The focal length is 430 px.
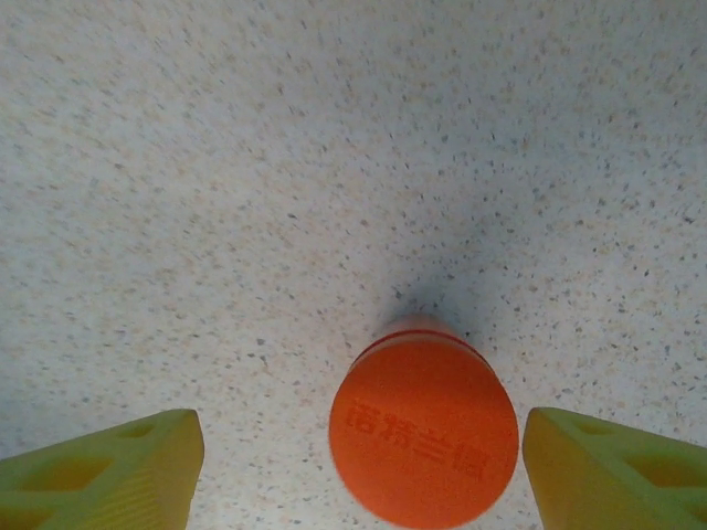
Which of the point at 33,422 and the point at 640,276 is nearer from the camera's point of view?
the point at 640,276

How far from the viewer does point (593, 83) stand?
22.0 cm

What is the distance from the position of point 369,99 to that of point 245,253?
108 mm

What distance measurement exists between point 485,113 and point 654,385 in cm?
15.9

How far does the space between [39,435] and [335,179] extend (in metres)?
0.226

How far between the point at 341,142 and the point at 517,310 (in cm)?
12.8

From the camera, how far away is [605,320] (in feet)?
0.693

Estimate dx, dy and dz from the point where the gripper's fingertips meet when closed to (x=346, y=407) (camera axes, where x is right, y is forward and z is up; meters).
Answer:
(-0.004, 0.023, -0.003)

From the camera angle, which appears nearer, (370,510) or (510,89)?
(370,510)

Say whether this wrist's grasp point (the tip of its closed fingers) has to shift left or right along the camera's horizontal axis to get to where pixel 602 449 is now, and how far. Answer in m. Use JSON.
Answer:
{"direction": "right", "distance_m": 0.039}

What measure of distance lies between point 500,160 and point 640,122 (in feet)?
0.232

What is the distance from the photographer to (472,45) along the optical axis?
0.230 meters

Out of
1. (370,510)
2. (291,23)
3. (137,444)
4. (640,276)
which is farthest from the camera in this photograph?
(291,23)

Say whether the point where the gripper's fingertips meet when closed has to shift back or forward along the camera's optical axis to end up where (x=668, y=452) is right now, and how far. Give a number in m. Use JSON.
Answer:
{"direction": "back", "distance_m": 0.023}

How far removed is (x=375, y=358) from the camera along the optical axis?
0.118 m

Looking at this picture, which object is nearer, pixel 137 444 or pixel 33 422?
pixel 137 444

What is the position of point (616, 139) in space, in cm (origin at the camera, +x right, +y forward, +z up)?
(13.2, 21.6, 6.6)

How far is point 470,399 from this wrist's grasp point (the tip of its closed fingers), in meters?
0.034

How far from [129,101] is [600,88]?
0.861 ft

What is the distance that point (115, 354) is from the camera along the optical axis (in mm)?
245

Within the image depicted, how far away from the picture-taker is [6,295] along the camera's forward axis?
0.257 meters

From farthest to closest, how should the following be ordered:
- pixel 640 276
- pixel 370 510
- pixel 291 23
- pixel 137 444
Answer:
pixel 291 23, pixel 640 276, pixel 370 510, pixel 137 444

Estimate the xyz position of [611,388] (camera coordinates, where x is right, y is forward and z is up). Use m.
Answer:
(0.125, 0.209, -0.058)

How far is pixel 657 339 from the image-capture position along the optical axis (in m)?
0.207

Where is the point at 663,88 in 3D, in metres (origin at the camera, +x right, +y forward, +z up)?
(0.155, 0.215, 0.091)

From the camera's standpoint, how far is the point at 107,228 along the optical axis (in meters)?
0.251

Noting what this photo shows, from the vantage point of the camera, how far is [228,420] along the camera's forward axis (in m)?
0.233
